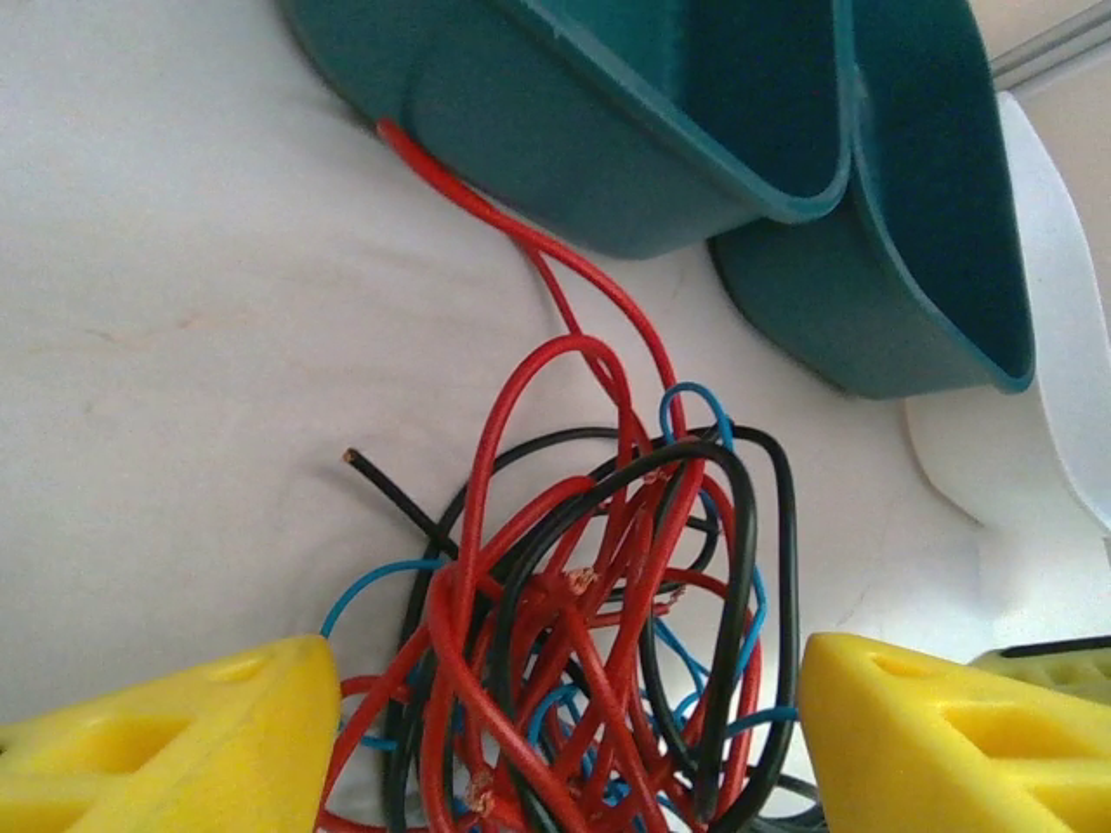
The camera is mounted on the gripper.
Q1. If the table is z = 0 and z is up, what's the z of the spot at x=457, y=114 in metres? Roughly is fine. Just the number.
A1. 0.03

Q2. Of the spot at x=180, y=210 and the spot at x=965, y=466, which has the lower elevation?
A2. spot at x=180, y=210

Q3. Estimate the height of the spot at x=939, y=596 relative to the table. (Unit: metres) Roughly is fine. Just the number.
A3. 0.00

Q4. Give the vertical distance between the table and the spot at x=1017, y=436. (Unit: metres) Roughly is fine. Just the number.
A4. 0.05

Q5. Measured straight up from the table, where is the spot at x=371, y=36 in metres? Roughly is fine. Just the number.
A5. 0.03

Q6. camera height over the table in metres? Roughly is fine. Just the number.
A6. 0.14

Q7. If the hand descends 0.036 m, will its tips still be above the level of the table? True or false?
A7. true

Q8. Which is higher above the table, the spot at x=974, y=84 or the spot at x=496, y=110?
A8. spot at x=974, y=84

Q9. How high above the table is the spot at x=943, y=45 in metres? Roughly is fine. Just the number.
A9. 0.05

